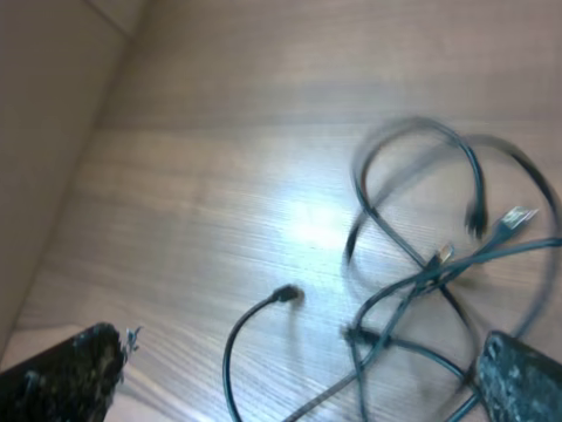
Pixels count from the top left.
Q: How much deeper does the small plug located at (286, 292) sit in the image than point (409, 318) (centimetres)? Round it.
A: 6
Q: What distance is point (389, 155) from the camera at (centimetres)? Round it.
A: 36
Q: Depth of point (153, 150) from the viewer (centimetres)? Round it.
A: 53
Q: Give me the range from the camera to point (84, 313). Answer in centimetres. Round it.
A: 50
